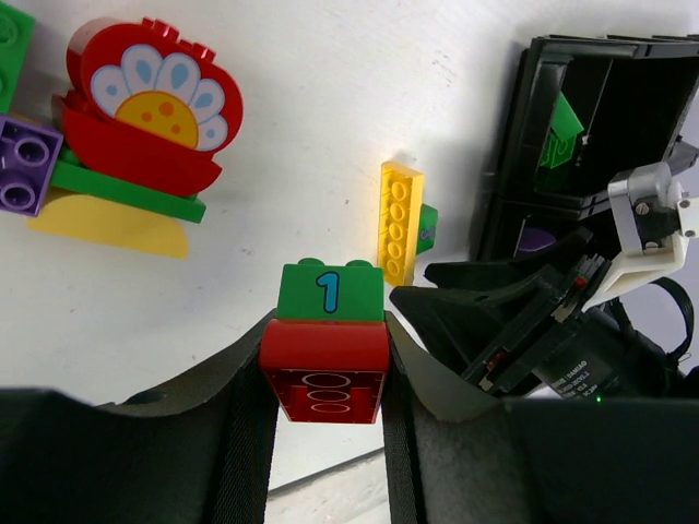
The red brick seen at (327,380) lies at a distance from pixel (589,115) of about 44.6 centimeters.
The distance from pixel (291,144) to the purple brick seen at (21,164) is 13.3 centimeters.
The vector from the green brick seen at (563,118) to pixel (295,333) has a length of 32.8 centimeters.
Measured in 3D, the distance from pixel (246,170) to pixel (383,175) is 10.1 centimeters.
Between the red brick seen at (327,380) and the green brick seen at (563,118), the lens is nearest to the red brick.
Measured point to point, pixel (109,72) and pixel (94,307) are 12.1 centimeters apart.
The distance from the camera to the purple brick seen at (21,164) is 14.3 centimeters.
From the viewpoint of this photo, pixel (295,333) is 11.3 centimeters away.
